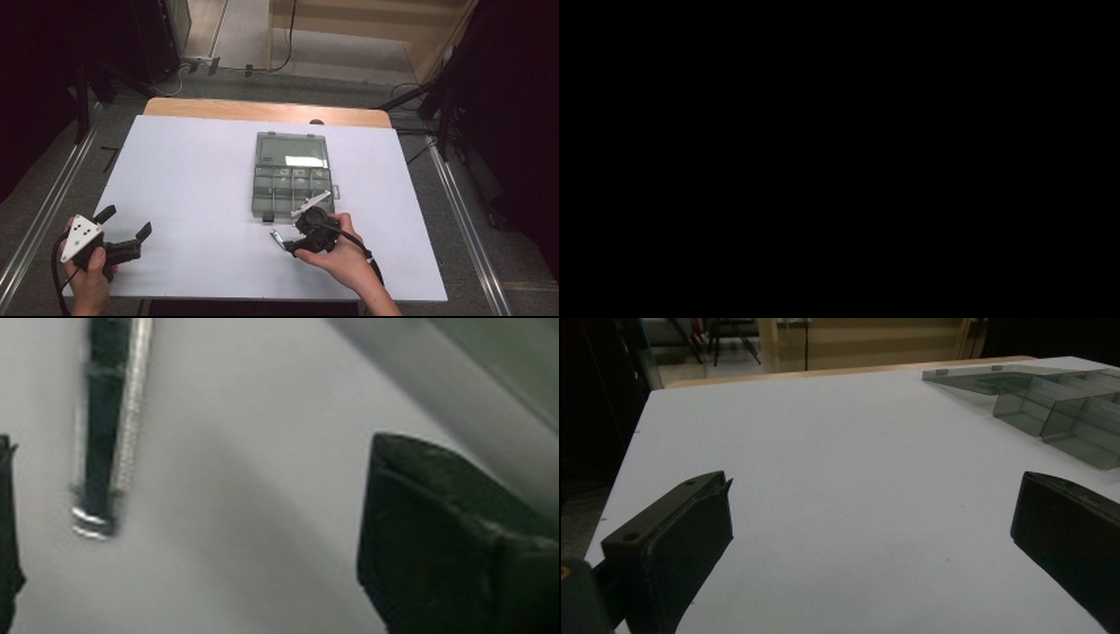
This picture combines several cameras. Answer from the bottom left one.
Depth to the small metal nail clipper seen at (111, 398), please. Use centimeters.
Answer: Approx. 13.3cm
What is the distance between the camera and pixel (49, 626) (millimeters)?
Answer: Approx. 133mm
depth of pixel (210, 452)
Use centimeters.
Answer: Approx. 14.1cm
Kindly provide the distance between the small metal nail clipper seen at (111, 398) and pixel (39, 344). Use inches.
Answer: Approx. 0.9in
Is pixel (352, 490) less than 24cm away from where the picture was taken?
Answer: Yes
